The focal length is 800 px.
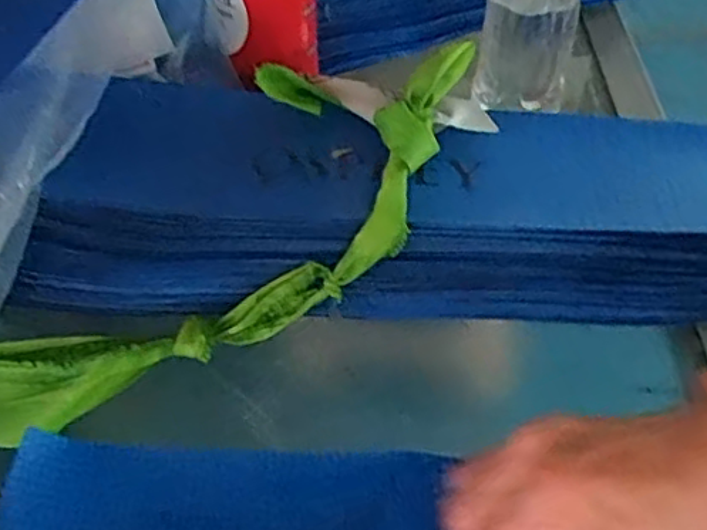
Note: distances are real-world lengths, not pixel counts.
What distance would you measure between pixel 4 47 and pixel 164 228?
38.3cm

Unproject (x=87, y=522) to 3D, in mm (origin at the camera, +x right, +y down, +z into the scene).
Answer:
(-123, 119, 367)

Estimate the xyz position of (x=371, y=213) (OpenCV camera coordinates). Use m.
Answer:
(0.009, -0.025, 0.389)

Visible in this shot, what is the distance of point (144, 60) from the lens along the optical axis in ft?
1.838

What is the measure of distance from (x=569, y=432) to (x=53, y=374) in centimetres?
25.9

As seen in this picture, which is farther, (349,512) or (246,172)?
(246,172)

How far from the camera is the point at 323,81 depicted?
470 millimetres

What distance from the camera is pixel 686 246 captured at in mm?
383

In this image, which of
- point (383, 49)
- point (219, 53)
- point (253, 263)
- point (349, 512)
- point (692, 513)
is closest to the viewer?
point (692, 513)

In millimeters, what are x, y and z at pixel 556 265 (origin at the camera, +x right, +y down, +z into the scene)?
(104, 0, 414)

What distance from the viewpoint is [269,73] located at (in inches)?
17.01

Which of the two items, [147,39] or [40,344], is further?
[147,39]

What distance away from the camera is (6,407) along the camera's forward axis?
0.407 meters

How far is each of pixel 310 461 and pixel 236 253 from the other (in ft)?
0.371

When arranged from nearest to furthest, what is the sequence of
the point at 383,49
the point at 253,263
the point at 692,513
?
the point at 692,513 → the point at 253,263 → the point at 383,49

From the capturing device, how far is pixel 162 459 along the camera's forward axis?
391 mm

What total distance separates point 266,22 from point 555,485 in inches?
12.36

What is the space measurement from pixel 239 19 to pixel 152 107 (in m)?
0.075

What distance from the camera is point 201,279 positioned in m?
0.435

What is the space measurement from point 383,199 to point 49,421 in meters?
0.199

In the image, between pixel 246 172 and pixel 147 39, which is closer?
pixel 246 172

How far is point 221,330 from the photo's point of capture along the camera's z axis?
43.1 cm

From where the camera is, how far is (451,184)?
0.420 m
